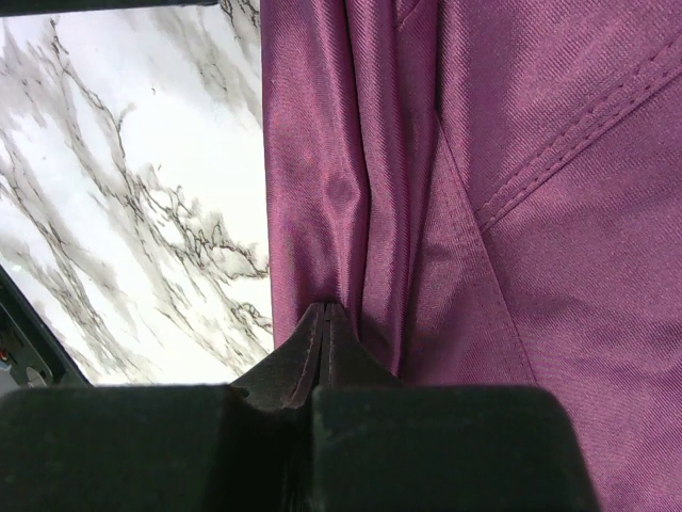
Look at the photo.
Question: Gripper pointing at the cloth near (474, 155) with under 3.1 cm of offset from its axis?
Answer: no

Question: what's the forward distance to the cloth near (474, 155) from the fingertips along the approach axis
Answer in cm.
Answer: 0.9

